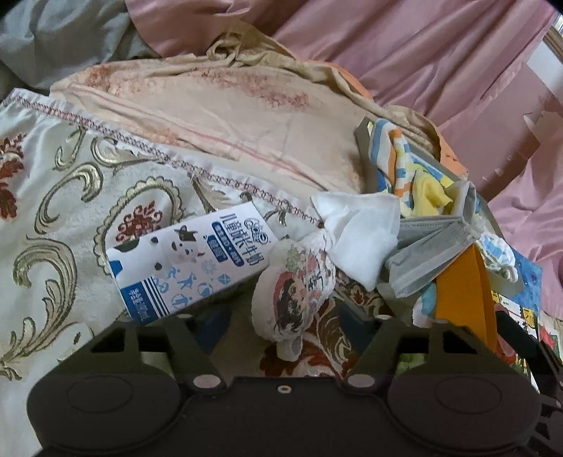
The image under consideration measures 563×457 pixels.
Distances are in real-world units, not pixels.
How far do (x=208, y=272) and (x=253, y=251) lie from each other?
35mm

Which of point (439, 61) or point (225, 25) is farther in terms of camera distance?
point (439, 61)

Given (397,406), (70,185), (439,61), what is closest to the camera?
(397,406)

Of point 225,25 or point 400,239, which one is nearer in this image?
point 400,239

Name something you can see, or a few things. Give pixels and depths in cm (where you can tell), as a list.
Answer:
- grey face mask (426, 253): 20.3 cm
- beige pillow (218, 116): 27.9 cm
- embroidered cream bedspread (53, 197)
- blue-white milk carton (190, 260): 15.1 cm
- white tissue (359, 232): 22.1 cm
- orange band (465, 295)

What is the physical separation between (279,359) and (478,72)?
66.0cm

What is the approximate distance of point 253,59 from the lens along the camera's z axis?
1.360 ft

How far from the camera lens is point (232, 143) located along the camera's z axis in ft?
0.808

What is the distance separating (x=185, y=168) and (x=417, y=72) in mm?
571

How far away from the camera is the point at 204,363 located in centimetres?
6.6

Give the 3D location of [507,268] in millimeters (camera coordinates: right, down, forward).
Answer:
(355, 40, 304)

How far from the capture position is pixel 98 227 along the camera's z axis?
15.6 cm

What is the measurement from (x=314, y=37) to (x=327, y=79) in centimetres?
9.5

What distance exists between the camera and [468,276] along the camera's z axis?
0.171m

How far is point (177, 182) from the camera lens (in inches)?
7.78

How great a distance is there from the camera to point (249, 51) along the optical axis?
16.03 inches

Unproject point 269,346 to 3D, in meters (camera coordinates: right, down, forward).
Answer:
(-0.010, 0.071, 0.170)

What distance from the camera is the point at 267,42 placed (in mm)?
404
